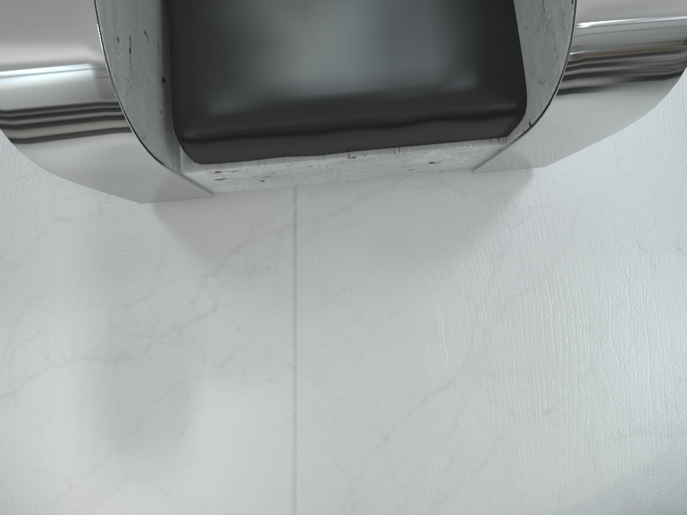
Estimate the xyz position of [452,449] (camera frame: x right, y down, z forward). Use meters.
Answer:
(0.22, 0.39, 1.33)

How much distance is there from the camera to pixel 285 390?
1.33m

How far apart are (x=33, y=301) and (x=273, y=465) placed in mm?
599

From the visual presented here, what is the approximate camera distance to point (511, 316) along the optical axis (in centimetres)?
133

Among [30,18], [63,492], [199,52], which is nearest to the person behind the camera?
[30,18]

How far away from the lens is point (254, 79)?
35.3 inches

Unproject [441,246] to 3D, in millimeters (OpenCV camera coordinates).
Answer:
(203, -23, 1334)

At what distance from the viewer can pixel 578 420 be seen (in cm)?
133

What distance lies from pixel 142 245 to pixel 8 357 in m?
0.36

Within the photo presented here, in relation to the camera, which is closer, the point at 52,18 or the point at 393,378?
the point at 52,18

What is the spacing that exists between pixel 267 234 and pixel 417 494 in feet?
2.01

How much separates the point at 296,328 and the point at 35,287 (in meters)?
0.55

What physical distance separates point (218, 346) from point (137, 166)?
54 centimetres

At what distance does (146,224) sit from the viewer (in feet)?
4.36

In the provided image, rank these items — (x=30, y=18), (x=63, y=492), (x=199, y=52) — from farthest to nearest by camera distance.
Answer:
(x=63, y=492)
(x=199, y=52)
(x=30, y=18)

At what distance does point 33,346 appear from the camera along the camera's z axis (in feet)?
4.34

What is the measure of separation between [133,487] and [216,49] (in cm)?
90

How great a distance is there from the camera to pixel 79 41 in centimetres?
69

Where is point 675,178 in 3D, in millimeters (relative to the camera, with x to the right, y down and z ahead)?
(688, -163, 1340)

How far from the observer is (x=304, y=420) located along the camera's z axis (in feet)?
4.36

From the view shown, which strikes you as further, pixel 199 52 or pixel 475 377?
pixel 475 377

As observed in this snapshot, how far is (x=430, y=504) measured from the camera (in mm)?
1329

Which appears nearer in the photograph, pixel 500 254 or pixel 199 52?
pixel 199 52
